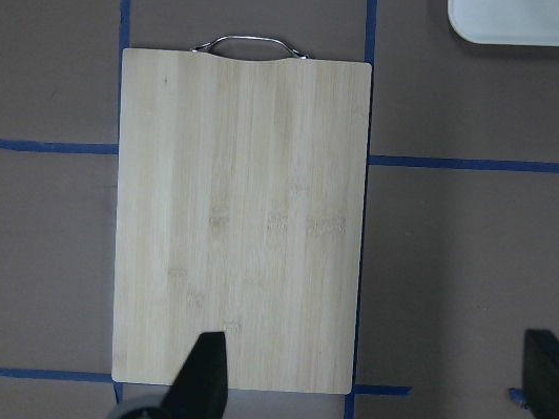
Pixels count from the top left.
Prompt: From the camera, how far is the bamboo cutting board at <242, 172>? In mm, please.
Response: About 482 mm.

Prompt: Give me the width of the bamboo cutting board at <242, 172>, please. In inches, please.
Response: About 9.6 in.

